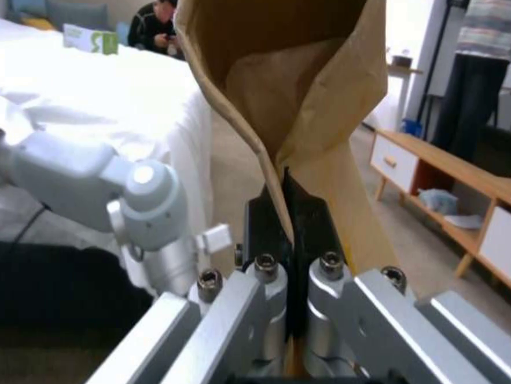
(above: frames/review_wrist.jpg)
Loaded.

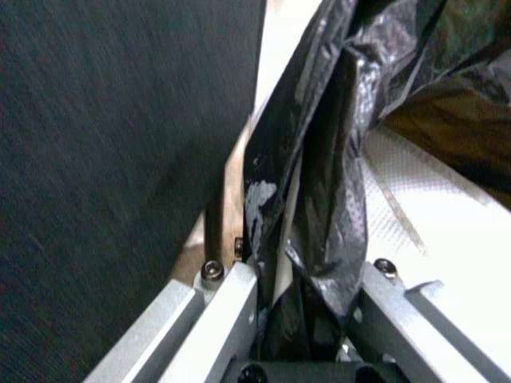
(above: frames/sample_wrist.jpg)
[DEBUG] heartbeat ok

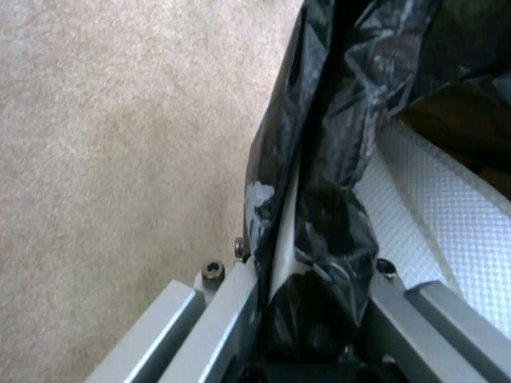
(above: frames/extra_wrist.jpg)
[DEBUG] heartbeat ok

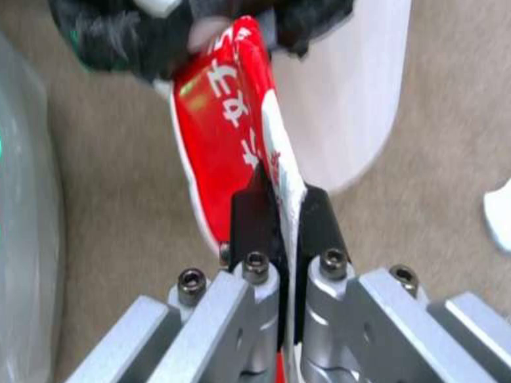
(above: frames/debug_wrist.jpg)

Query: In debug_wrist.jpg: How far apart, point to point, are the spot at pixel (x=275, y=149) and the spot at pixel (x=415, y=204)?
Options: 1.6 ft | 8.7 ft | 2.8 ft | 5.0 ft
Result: 1.6 ft
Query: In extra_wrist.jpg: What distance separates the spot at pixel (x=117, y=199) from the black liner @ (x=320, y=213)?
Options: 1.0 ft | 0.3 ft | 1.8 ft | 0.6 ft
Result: 1.0 ft
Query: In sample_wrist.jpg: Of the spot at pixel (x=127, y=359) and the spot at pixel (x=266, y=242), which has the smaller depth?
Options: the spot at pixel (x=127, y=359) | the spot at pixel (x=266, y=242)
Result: the spot at pixel (x=127, y=359)
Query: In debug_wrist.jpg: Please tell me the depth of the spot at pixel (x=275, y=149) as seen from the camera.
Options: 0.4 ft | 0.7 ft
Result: 0.4 ft
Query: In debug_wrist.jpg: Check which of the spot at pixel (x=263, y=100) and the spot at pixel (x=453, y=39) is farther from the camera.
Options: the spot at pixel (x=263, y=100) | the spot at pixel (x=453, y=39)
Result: the spot at pixel (x=453, y=39)
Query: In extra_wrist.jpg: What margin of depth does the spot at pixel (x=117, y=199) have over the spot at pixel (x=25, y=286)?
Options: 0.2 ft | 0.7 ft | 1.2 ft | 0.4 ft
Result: 0.2 ft
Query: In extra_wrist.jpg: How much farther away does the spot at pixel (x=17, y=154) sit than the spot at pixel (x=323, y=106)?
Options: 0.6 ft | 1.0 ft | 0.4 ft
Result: 0.6 ft
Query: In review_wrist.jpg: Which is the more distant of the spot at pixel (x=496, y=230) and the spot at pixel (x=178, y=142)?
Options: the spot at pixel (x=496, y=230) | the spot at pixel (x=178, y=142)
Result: the spot at pixel (x=496, y=230)
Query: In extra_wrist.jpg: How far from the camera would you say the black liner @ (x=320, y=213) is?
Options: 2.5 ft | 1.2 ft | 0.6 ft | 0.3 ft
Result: 0.3 ft
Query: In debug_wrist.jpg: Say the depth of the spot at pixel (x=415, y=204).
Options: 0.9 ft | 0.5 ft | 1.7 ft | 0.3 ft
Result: 1.7 ft
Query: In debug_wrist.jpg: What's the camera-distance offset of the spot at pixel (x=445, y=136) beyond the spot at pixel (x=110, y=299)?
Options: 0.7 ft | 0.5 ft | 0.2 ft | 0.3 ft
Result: 0.5 ft
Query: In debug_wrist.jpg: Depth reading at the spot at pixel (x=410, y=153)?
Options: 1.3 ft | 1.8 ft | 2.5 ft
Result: 1.8 ft
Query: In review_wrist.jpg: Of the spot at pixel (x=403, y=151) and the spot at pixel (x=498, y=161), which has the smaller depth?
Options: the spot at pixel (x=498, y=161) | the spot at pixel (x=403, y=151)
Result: the spot at pixel (x=498, y=161)
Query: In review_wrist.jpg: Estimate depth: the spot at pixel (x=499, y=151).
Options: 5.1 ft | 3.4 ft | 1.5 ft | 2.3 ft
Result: 5.1 ft
